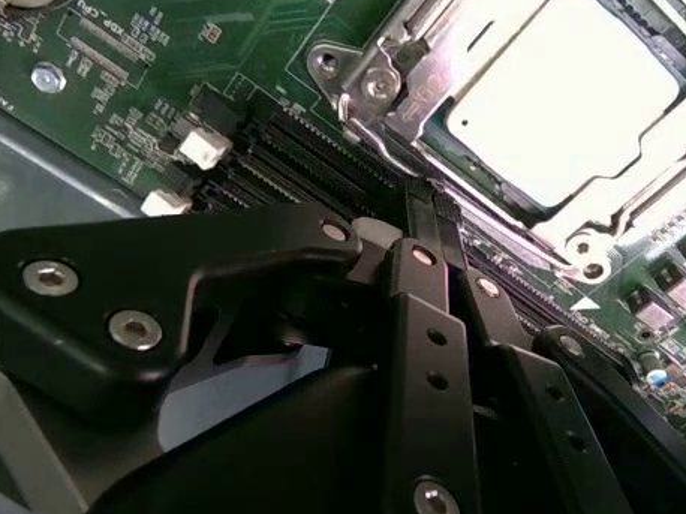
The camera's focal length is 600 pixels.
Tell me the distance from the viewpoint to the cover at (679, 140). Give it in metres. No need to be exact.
0.14 metres
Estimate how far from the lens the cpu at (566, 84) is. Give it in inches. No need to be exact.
5 inches
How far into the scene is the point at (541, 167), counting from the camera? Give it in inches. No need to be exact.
6 inches
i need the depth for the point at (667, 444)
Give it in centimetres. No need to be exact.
10 centimetres
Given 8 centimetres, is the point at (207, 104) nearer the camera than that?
no
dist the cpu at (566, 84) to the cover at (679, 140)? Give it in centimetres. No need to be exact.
3 centimetres
